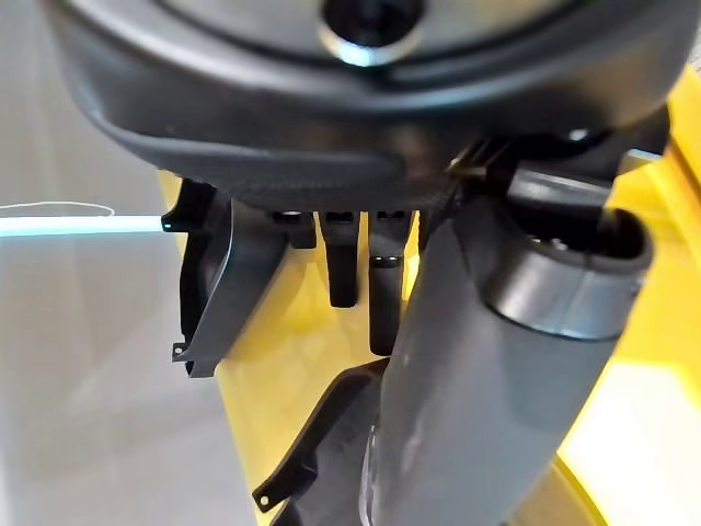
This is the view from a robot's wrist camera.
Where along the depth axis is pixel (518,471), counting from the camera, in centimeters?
6.3 centimeters

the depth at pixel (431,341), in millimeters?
60 millimeters

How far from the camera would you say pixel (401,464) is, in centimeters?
7.1 centimeters

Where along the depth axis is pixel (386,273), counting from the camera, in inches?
5.5 inches

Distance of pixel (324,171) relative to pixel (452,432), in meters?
0.053 meters

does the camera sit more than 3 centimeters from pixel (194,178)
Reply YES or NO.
YES

